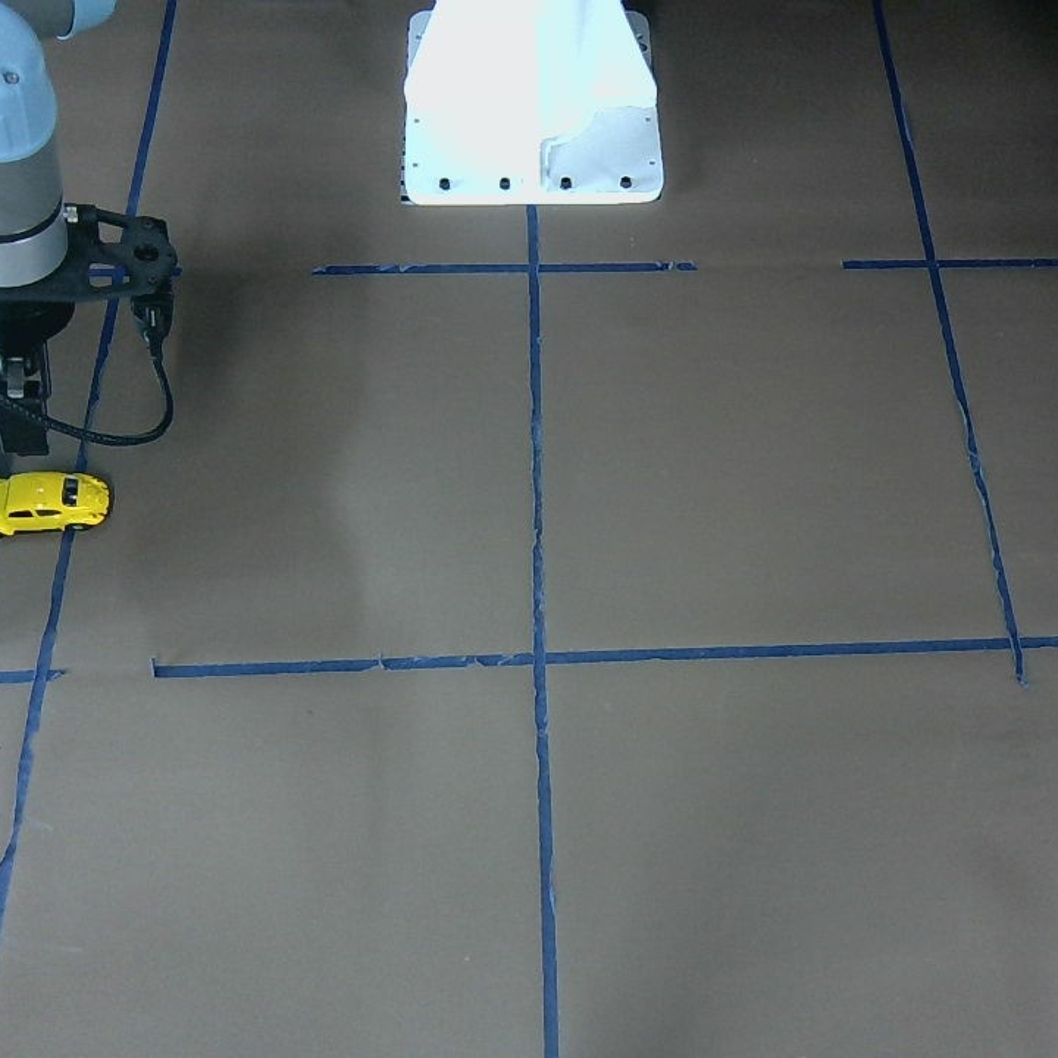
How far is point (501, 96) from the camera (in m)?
1.01
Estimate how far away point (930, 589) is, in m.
0.88
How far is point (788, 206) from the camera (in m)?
1.04
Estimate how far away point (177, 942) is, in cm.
73.7
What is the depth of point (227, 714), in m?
0.81
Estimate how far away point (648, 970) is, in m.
0.74
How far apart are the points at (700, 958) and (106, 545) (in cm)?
58.6
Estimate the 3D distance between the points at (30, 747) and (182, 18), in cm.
80.2
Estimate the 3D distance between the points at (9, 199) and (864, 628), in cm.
67.2
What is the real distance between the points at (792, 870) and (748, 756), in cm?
9.2
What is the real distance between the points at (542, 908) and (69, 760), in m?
0.38
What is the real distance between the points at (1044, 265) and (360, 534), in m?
0.72
